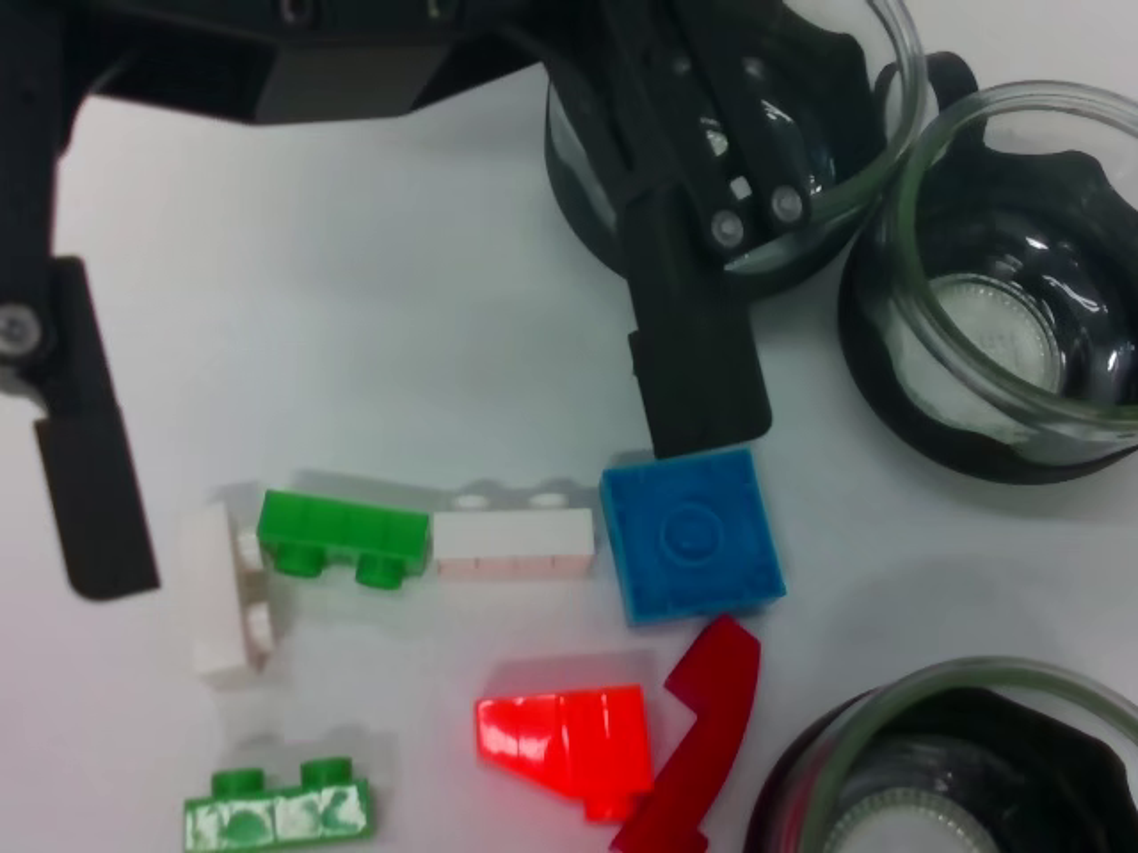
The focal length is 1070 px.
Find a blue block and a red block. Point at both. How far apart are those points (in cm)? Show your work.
Blue block: pixel (689, 534), depth: about 21.8 cm
Red block: pixel (578, 741), depth: about 19.8 cm
Gap in the image plane: about 4.2 cm
Depth gap = 21.8 - 19.8 = 2.0 cm
Distance = sqrt(gap in the image plane^2 + depth gap^2) = sqrt(4.2^2 + 2.0^2) = 4.7 cm
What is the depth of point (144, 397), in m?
0.23
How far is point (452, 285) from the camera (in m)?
0.24
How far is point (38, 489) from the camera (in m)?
0.22
